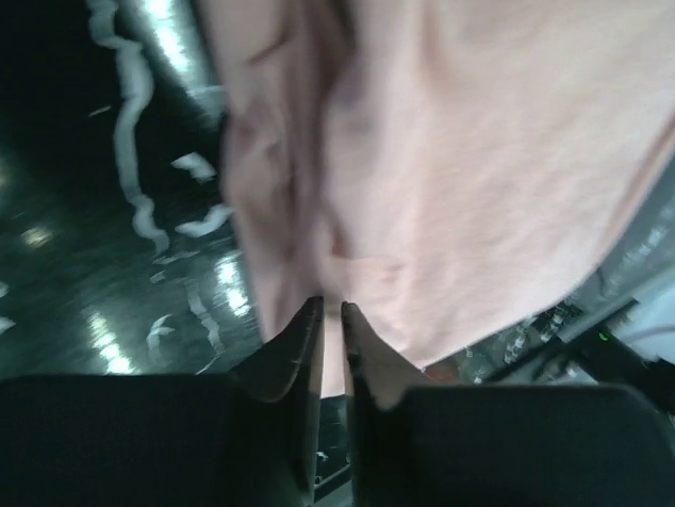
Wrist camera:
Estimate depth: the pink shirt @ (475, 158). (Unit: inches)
about 5.4 inches
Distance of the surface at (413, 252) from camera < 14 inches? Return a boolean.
true
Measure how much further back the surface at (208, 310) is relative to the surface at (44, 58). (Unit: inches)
about 2.8 inches
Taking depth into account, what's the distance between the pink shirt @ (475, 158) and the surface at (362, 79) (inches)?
about 2.6 inches
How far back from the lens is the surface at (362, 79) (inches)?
about 3.3 inches
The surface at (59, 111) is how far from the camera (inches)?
about 3.8 inches
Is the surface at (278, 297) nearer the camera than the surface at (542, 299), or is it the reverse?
the surface at (278, 297)
